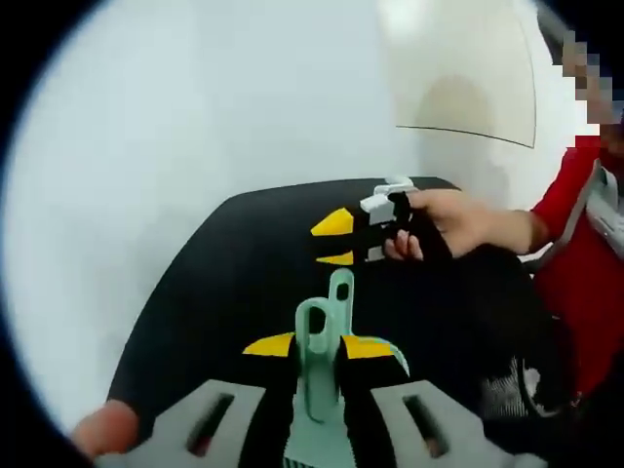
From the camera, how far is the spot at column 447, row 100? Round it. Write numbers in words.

fifteen inches

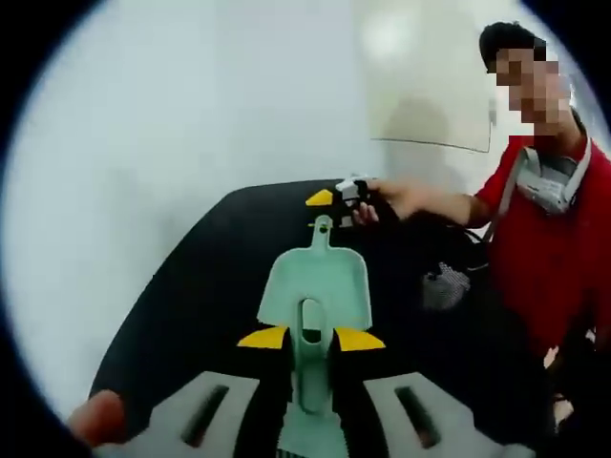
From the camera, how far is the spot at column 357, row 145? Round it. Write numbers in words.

twenty-six inches

